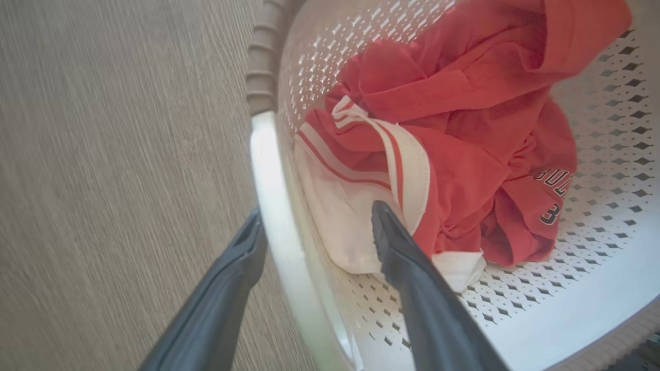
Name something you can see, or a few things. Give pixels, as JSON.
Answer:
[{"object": "white handle", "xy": [273, 196]}]

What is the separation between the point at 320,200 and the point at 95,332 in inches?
10.12

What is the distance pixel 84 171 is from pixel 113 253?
8.0cm

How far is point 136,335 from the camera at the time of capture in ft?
0.783

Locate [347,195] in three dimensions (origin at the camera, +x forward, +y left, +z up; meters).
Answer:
(0.202, -0.016, -0.015)

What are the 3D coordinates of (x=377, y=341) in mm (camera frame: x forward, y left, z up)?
(154, -31, -103)

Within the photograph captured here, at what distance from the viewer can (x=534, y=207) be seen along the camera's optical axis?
0.206 metres

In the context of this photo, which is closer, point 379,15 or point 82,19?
point 379,15

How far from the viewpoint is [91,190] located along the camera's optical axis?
8.83 inches

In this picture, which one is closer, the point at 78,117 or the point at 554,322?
the point at 554,322

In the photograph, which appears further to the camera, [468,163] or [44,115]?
[44,115]

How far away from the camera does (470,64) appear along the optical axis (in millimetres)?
170

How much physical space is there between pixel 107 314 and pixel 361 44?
1.077 feet

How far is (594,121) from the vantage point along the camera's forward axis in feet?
0.674

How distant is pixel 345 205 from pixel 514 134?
141mm

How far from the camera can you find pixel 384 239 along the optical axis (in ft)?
0.274

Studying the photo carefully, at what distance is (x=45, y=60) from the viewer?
0.211 meters

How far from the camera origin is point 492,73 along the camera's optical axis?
0.169 m
